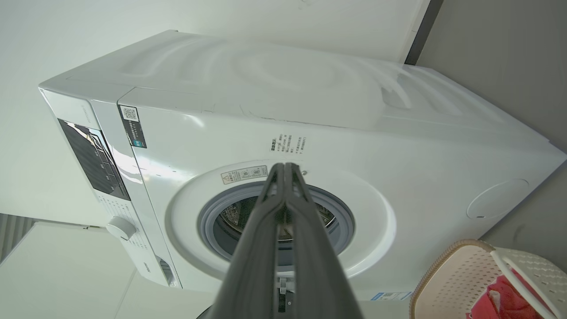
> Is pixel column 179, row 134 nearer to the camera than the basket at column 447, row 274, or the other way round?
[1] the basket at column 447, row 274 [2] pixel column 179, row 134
[2] pixel column 179, row 134
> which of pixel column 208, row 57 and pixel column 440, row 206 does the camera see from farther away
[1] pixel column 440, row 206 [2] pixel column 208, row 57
[2] pixel column 208, row 57
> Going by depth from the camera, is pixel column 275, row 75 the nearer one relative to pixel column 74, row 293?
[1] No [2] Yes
[2] Yes
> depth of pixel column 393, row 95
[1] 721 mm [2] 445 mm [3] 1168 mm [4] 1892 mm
[2] 445 mm
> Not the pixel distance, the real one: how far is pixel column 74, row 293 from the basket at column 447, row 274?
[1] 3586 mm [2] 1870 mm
[2] 1870 mm
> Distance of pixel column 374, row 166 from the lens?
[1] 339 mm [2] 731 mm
[1] 339 mm
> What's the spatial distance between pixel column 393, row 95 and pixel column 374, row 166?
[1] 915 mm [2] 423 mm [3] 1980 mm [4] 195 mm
[4] 195 mm
